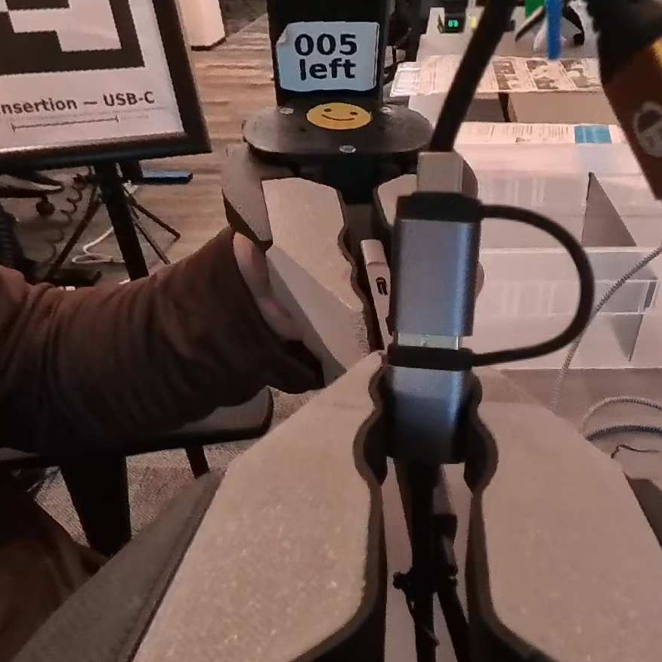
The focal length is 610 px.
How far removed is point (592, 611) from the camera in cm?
6.5

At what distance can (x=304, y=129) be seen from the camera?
0.828 feet

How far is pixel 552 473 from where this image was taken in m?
0.089

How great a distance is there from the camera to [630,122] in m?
0.098

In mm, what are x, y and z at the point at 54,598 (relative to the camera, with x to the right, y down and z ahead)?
(-151, 153, 354)

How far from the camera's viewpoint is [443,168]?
11.9 centimetres

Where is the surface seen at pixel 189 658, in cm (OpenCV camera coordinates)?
(-1.5, 3.7, 6.6)

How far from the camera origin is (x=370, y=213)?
0.807 feet

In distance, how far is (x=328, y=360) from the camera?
177 millimetres

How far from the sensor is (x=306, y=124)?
0.256 metres

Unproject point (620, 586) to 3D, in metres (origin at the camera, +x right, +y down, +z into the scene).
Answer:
(0.037, 0.032, 0.068)

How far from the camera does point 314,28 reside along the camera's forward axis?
24.9cm
